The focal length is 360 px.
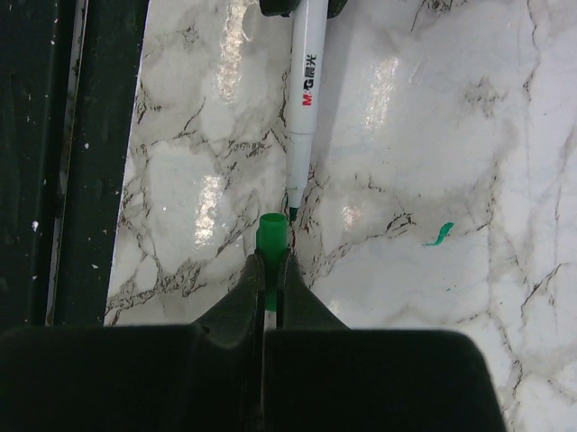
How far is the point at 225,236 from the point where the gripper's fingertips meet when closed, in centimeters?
2.8

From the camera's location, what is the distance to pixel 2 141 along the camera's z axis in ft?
0.512

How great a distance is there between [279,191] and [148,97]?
0.068 m

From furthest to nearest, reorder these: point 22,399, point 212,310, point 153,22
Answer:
point 153,22 → point 212,310 → point 22,399

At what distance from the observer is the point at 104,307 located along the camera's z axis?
0.170 meters

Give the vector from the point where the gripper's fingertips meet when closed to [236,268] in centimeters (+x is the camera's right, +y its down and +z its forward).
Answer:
(-1.9, 0.4, 1.2)

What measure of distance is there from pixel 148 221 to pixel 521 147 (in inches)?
6.46

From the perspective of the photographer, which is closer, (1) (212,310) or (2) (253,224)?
(1) (212,310)

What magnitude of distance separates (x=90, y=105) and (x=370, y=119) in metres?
0.124

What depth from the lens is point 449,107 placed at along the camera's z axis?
145 millimetres

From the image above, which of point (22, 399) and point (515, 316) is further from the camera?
point (515, 316)

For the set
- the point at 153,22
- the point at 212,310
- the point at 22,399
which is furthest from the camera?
the point at 153,22

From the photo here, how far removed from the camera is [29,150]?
0.514 ft

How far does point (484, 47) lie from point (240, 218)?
0.401ft

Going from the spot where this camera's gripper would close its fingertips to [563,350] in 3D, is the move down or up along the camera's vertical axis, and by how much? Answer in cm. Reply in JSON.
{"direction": "down", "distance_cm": 4.2}

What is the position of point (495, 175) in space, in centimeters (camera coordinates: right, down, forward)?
(8.7, -1.8, 14.9)

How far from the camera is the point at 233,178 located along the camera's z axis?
15.4 cm

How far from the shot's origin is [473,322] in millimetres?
161

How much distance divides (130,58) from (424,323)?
0.178 meters

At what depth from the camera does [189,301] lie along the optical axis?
0.165 metres

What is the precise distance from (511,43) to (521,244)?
8.3 cm

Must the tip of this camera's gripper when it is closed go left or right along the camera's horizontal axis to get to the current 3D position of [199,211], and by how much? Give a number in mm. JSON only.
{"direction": "left", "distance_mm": 34}

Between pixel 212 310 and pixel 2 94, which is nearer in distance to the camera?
pixel 212 310

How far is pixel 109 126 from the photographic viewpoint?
15.9 cm

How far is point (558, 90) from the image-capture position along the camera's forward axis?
0.142 m

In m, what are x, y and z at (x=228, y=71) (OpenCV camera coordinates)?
(-0.026, -0.061, 0.146)

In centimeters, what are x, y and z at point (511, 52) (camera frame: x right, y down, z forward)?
(8.8, -6.6, 14.0)
